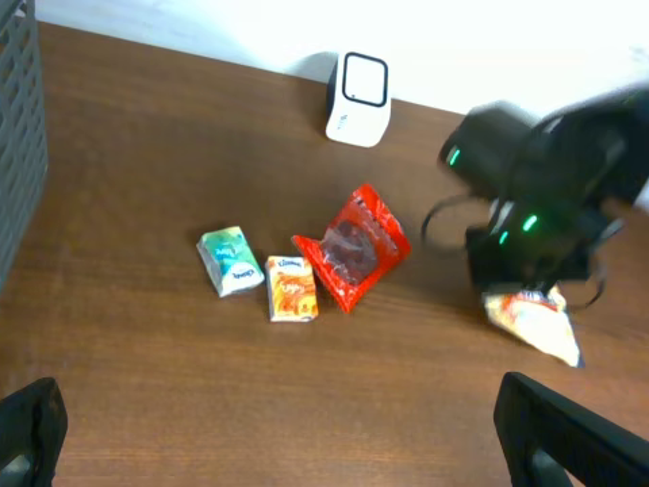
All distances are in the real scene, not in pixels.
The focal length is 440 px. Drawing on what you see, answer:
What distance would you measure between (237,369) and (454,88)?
620 millimetres

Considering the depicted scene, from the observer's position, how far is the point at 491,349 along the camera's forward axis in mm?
588

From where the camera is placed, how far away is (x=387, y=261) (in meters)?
0.574

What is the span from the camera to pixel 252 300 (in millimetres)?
506

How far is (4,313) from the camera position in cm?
40.6

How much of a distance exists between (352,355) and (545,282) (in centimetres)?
21.6

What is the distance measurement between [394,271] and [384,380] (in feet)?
0.493

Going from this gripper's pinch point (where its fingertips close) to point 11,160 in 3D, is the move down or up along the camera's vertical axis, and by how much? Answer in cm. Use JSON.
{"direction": "up", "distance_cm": 10.4}

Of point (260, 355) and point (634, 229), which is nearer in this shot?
point (260, 355)

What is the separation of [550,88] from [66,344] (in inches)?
33.60

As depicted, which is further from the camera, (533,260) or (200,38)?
(200,38)

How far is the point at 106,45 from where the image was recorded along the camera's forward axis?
63.4 centimetres

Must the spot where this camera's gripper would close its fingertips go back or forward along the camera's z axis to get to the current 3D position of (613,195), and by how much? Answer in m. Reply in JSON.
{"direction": "forward", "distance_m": 0.210}

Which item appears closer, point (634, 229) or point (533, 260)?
point (533, 260)

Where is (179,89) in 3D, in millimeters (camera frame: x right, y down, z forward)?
(-218, -229, 637)

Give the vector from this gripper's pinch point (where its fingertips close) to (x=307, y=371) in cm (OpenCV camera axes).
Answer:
(-1.0, 10.8, 39.2)

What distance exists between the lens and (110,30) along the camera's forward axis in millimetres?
647

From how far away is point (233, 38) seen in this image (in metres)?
0.680

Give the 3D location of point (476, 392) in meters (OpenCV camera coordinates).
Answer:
(0.182, 0.181, 0.548)

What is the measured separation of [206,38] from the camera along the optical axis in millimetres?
676

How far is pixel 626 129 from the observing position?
28.8 cm

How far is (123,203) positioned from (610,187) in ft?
1.568

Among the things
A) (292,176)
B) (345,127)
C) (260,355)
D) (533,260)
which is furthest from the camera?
(345,127)

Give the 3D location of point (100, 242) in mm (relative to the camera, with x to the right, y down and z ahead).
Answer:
(-255, -1, 477)

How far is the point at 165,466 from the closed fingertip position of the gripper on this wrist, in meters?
0.371

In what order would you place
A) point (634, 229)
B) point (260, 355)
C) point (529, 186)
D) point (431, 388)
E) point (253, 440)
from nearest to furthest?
point (529, 186) < point (253, 440) < point (260, 355) < point (431, 388) < point (634, 229)

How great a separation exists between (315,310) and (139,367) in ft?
0.644
